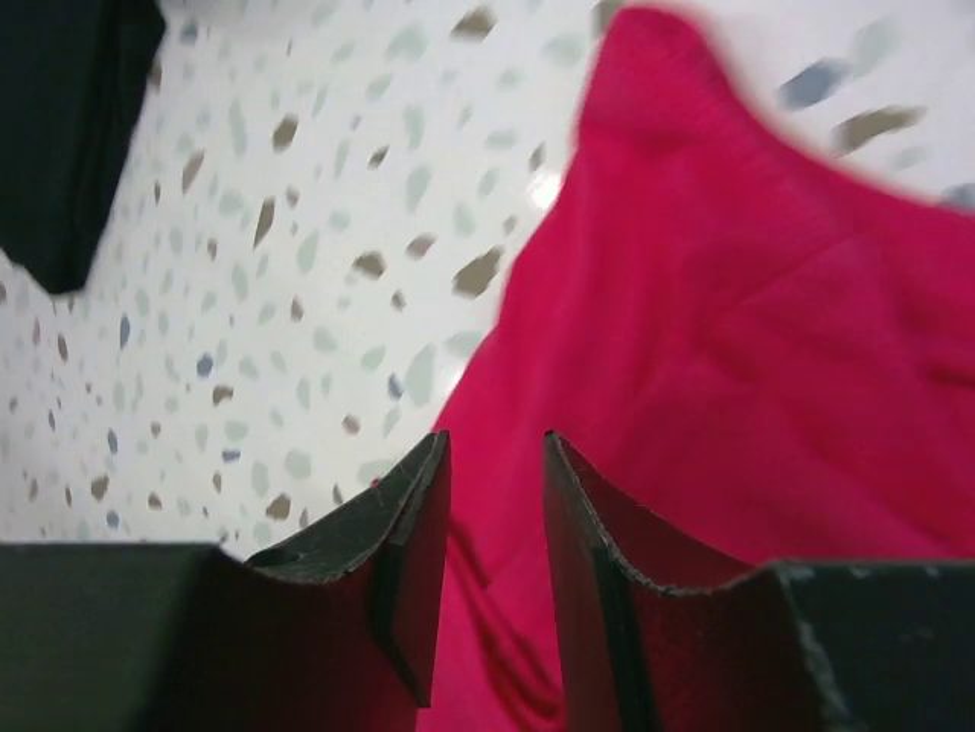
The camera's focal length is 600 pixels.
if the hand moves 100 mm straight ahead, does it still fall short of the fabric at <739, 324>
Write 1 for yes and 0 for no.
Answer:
0
